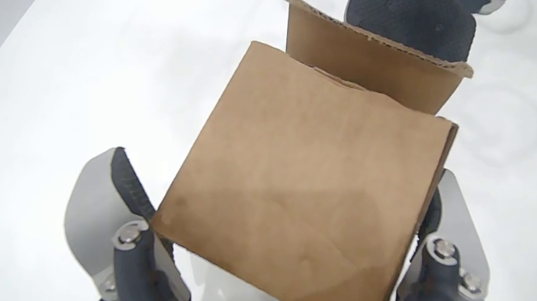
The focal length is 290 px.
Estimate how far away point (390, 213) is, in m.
0.097
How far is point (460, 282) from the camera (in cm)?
7.8
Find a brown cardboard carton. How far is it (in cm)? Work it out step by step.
Location: (304, 185)
Edge pixels: (217, 104), (424, 208)
Apparent span = √((424 − 217)² + (208 − 104)²) = 232 px
True span ≈ 8.6 cm
Depth = focal length × true span ÷ apparent span = 290 × 8.6 ÷ 232 = 10.8 cm
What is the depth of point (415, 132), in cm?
10.9
